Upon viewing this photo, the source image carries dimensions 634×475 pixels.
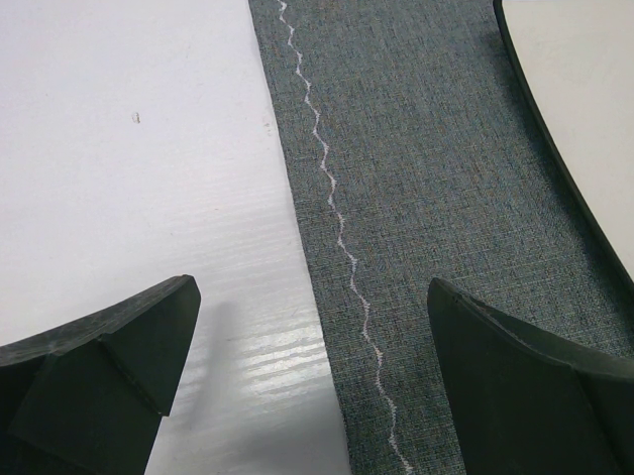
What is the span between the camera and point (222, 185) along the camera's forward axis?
0.20 m

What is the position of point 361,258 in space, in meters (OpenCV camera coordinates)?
(0.021, 0.010, 0.186)

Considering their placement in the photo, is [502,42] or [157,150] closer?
[157,150]

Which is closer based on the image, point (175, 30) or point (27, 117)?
point (27, 117)

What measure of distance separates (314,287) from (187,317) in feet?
0.20

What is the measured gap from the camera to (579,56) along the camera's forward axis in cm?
22.0

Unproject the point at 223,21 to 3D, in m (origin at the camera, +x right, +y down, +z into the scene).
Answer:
(-0.058, -0.134, 0.244)

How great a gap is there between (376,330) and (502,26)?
17.9cm

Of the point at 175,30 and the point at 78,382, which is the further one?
the point at 175,30

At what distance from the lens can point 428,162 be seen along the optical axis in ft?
0.67

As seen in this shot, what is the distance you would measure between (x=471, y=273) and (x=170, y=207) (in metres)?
0.15

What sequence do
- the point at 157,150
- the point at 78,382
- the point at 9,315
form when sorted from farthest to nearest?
1. the point at 157,150
2. the point at 9,315
3. the point at 78,382

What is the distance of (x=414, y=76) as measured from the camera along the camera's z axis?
0.742 feet

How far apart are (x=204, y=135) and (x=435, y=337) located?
0.508 ft

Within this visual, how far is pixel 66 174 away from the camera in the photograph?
0.20 metres

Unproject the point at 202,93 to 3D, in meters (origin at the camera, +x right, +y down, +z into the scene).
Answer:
(-0.065, -0.081, 0.223)

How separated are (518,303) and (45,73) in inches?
11.20

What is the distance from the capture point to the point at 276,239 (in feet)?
0.62

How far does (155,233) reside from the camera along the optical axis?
0.19 meters

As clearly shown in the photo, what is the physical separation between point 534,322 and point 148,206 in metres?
0.19

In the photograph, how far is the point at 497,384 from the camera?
0.290ft

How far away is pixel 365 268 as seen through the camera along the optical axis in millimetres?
184

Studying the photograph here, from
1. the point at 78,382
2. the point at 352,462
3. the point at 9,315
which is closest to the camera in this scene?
the point at 78,382
